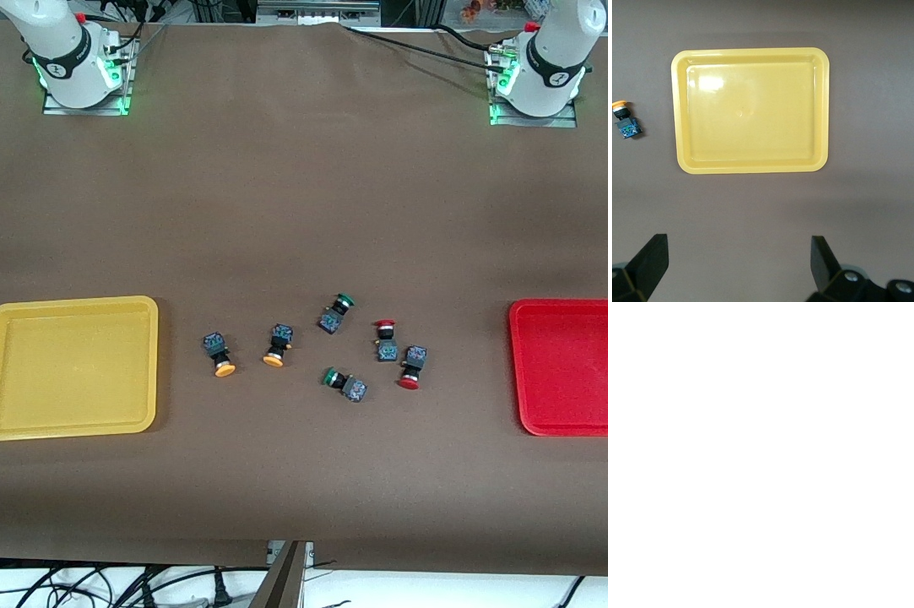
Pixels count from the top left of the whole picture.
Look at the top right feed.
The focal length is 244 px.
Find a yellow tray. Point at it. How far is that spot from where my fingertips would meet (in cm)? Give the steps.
Where the fingertips would meet: pixel (742, 240), depth ≈ 16.4 cm
Yellow tray: pixel (750, 163), depth ≈ 56.3 cm
Ahead = object depth - fingertip depth = 56.3 - 16.4 = 39.9 cm
Right of the fingertips ≈ -0.7 cm
Down from the fingertips ≈ -3.2 cm
Distance = √(ahead² + right² + down²) = √(39.9² + (-0.7)² + (-3.2)²) = 40.0 cm
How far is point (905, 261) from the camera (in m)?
0.605
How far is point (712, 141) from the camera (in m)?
0.564
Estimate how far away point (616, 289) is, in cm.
9.7
